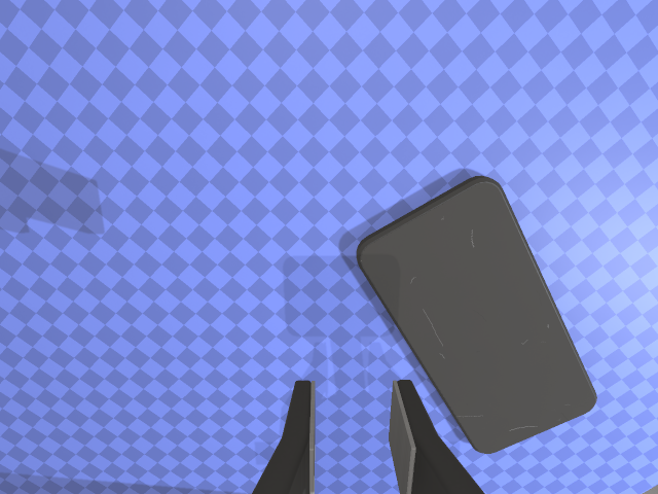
- depth of the phone @ [478, 315]: 19.3 cm
- camera depth of the point at [541, 173]: 17.8 cm
- the point at [307, 234] z distance from camera: 18.7 cm
- point-to-point distance the point at [525, 454]–the phone @ [478, 315]: 10.9 cm
- depth to the point at [600, 66]: 16.3 cm
- range to the point at [525, 454]: 23.5 cm
- depth at the point at [10, 203]: 18.1 cm
- sensor-to-point at [183, 246] distance: 18.9 cm
